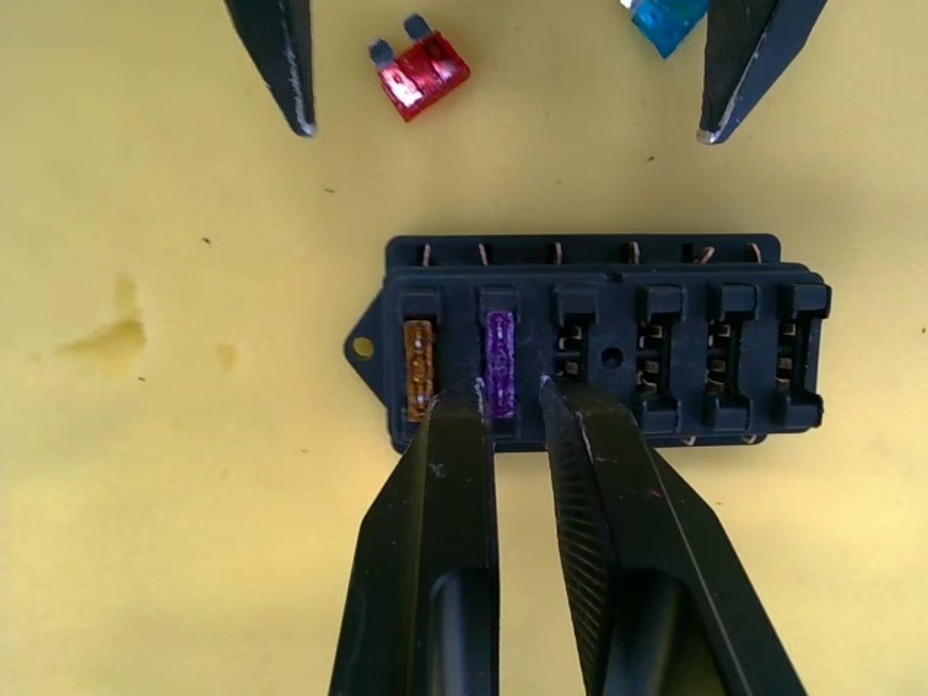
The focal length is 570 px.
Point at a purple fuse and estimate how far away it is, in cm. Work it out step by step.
Pixel: (500, 363)
Opposite edges: (499, 310), (501, 418)
Apparent size = √((501 − 499)² + (418 − 310)²) = 108 px
True size ≈ 2.2 cm
Distance from the camera = focal length × true size / apparent size = 570 × 2.2 / 108 = 11.6 cm
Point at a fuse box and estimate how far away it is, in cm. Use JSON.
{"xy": [602, 341], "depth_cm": 11.7}
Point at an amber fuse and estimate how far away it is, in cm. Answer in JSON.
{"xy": [421, 363], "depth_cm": 11.4}
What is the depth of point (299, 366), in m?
0.138
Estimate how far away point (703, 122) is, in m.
0.104
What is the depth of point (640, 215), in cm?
14.1
